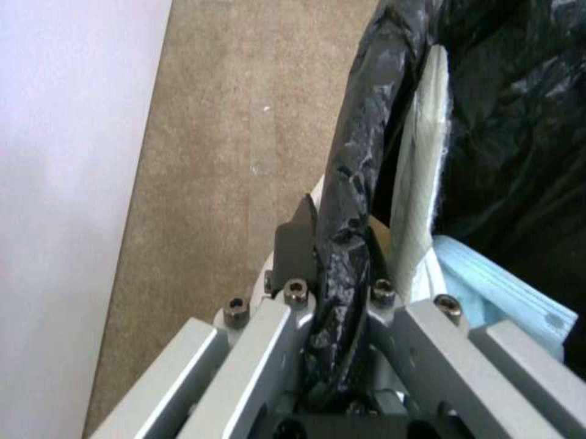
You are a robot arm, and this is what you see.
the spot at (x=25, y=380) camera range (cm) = 26.9
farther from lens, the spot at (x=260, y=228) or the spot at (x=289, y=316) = spot at (x=260, y=228)
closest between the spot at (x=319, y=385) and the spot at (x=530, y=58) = spot at (x=319, y=385)
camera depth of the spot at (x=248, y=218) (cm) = 51.2
